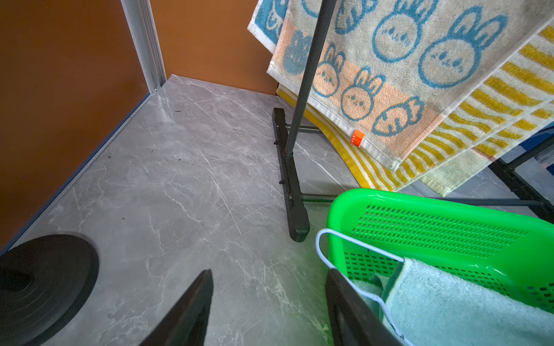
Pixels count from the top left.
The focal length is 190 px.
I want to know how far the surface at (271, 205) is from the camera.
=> 33.9 centimetres
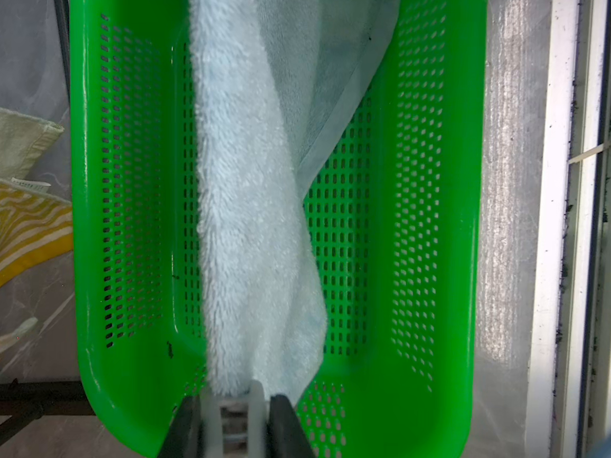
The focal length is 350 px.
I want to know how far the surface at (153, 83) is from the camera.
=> 29.6 centimetres
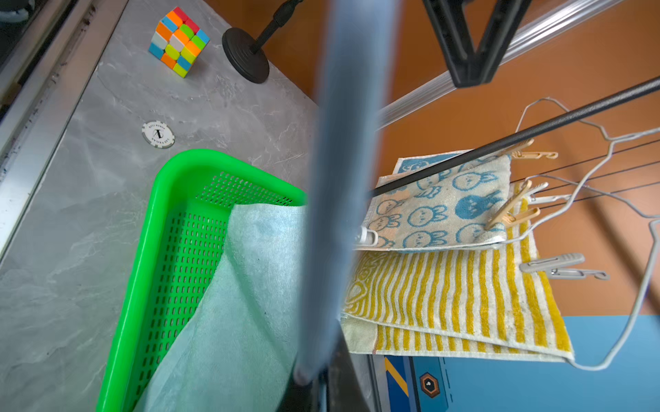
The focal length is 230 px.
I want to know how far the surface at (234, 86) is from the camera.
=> 47.5 centimetres
